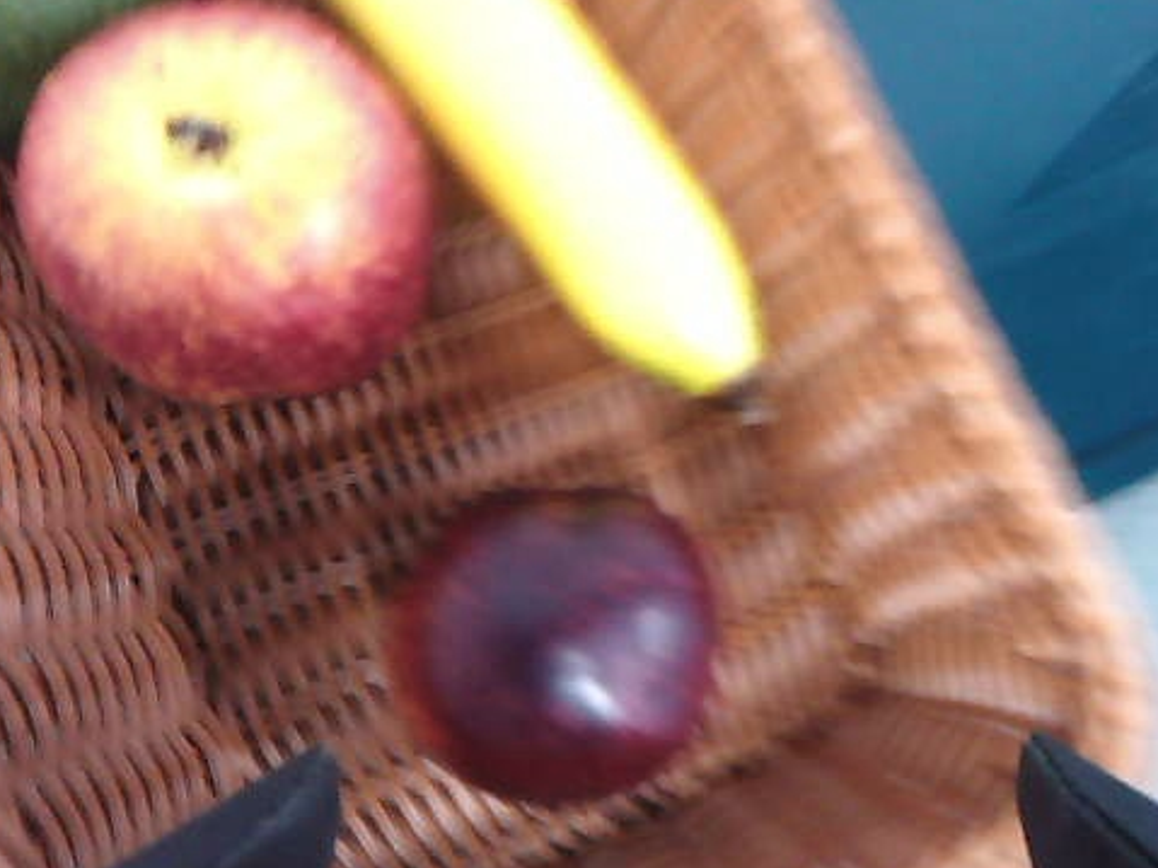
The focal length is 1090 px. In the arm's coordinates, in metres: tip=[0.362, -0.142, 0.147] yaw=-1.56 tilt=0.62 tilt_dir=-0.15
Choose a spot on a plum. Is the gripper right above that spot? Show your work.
Plum: pixel (557, 639)
Spot straight below the gripper: (649, 780)
Gap right in the image ≈ -0.016 m
Gap up in the image ≈ 0.022 m
Image right, in the arm's axes = (cos(yaw), sin(yaw)) = (cos(-1.56), sin(-1.56)) = (0.011, -1.000)
Image up, in the arm's axes = (-sin(yaw), cos(yaw)) = (1.000, 0.011)
Move = gap right · image right + gap up · image up = -0.016 · (0.011, -1.000) + 0.022 · (1.000, 0.011) = (0.022, 0.016) m
Goal = tip + move = (0.362, -0.142) + (0.022, 0.016) = (0.384, -0.126) m
Distance to move = √(0.022² + 0.016²) = 0.027 m
Lined up (within 0.02 m)? 0.027 ≥ 0.02, so no
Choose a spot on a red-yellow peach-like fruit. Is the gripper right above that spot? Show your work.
Red-yellow peach-like fruit: pixel (226, 197)
Spot straight below the gripper: (649, 780)
Gap right in the image ≈ -0.070 m
Gap up in the image ≈ 0.092 m
Image right, in the arm's axes = (cos(yaw), sin(yaw)) = (cos(-1.56), sin(-1.56)) = (0.011, -1.000)
Image up, in the arm's axes = (-sin(yaw), cos(yaw)) = (1.000, 0.011)
Move = gap right · image right + gap up · image up = -0.070 · (0.011, -1.000) + 0.092 · (1.000, 0.011) = (0.091, 0.071) m
Goal = tip + move = (0.362, -0.142) + (0.091, 0.071) = (0.453, -0.071) m
Distance to move = √(0.091² + 0.071²) = 0.115 m
Lined up (within 0.02 m)? 0.115 ≥ 0.02, so no
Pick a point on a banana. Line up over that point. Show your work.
Banana: pixel (533, 146)
Spot straight below the gripper: (649, 780)
Gap right in the image ≈ -0.023 m
Gap up in the image ≈ 0.121 m
Image right, in the arm's axes = (cos(yaw), sin(yaw)) = (cos(-1.56), sin(-1.56)) = (0.011, -1.000)
Image up, in the arm's axes = (-sin(yaw), cos(yaw)) = (1.000, 0.011)
Move = gap right · image right + gap up · image up = -0.023 · (0.011, -1.000) + 0.121 · (1.000, 0.011) = (0.121, 0.024) m
Goal = tip + move = (0.362, -0.142) + (0.121, 0.024) = (0.483, -0.118) m
Distance to move = √(0.121² + 0.024²) = 0.123 m
Already lined up (within 0.02 m)? 0.123 ≥ 0.02, so no
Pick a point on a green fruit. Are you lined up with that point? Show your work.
Green fruit: pixel (25, 10)
Spot straight below the gripper: (649, 780)
Gap right in the image ≈ -0.114 m
Gap up in the image ≈ 0.134 m
Image right, in the arm's axes = (cos(yaw), sin(yaw)) = (cos(-1.56), sin(-1.56)) = (0.011, -1.000)
Image up, in the arm's axes = (-sin(yaw), cos(yaw)) = (1.000, 0.011)
Move = gap right · image right + gap up · image up = -0.114 · (0.011, -1.000) + 0.134 · (1.000, 0.011) = (0.133, 0.115) m
Goal = tip + move = (0.362, -0.142) + (0.133, 0.115) = (0.495, -0.027) m
Distance to move = √(0.133² + 0.115²) = 0.176 m
Lined up (within 0.02 m)? 0.176 ≥ 0.02, so no
